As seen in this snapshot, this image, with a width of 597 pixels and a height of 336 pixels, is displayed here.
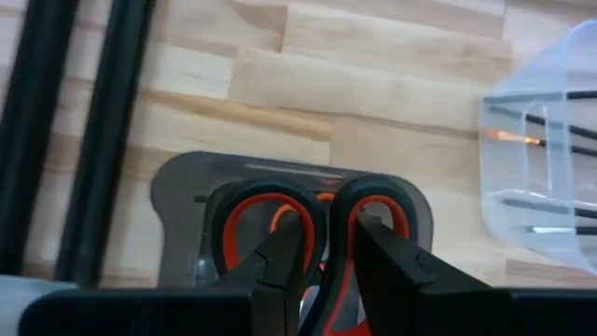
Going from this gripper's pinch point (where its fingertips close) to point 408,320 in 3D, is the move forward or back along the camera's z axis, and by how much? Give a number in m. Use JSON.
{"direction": "back", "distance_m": 0.048}

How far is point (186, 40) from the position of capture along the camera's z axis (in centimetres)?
22.7

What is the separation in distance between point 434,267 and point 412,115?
18.1 cm

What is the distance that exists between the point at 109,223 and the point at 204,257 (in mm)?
71

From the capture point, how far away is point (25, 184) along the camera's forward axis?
0.673ft

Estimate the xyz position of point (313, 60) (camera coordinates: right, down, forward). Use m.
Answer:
(0.010, -0.084, 0.228)

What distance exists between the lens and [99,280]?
21.0cm

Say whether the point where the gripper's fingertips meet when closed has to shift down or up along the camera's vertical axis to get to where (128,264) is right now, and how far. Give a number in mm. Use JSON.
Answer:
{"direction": "down", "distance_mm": 48}

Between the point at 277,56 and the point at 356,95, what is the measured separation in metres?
0.07

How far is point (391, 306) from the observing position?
7.0 centimetres

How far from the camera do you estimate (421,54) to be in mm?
229

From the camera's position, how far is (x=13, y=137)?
0.666 ft

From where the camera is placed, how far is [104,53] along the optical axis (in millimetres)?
218

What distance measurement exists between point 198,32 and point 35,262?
0.663ft

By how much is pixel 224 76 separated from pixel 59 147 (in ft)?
0.42

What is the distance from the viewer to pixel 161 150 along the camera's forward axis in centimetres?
22.2

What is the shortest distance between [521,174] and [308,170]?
161 mm

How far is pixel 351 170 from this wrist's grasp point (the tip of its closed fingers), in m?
0.12

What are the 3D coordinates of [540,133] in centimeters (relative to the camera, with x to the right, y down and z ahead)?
(18.2, -2.9, 22.8)

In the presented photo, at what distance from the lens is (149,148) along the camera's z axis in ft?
0.73

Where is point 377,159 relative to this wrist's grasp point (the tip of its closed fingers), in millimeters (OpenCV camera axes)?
(46, -28, 115)

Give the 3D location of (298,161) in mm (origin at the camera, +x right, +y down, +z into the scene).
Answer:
(-2, -7, 223)
